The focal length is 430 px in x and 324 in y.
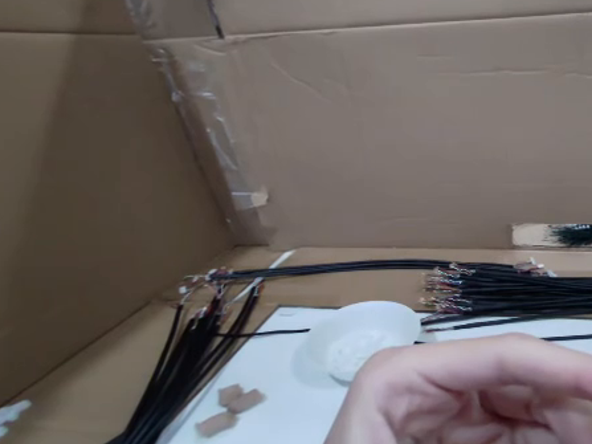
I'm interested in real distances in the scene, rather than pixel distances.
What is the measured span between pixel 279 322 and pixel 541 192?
16.48 inches

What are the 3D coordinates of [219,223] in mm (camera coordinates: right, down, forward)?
(-119, 0, 858)

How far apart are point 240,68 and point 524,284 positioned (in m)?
0.54

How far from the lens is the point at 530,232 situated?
65.1cm

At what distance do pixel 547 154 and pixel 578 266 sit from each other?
0.735 ft

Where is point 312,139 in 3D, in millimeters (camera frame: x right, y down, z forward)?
(22, -160, 660)

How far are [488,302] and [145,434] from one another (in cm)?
35.4

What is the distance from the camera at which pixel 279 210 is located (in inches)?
30.47

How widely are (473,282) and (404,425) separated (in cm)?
46.9

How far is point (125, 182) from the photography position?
2.248 feet

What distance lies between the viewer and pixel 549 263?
0.56 meters

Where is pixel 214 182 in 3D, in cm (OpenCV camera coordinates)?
(-12.6, -9.3, 83.1)

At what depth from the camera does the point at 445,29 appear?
468mm

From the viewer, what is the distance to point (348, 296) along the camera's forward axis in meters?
0.61

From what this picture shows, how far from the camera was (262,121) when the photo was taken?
2.207ft

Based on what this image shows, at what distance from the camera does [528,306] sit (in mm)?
489

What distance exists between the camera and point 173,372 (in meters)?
0.57
